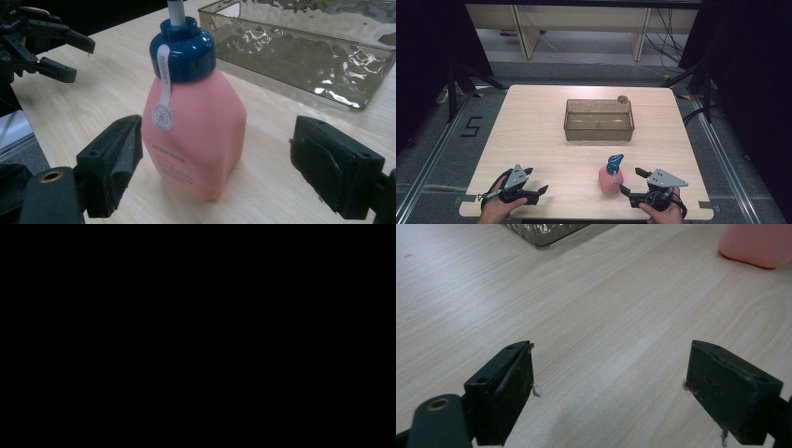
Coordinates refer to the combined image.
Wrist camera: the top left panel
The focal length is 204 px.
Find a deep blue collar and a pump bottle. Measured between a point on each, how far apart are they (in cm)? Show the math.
Deep blue collar: pixel (183, 51), depth ~ 10.6 cm
Pump bottle: pixel (194, 135), depth ~ 12.4 cm
Gap in the image plane ~ 4.6 cm
Depth gap = 12.4 - 10.6 = 1.8 cm
Total distance = sqrt(gap in the image plane**2 + depth gap**2) = sqrt(4.6**2 + 1.8**2) = 4.9 cm
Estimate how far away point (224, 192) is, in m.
0.181
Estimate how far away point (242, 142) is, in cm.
17.5
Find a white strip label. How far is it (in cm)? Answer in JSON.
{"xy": [163, 88], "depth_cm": 11.9}
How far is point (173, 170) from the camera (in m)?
0.159
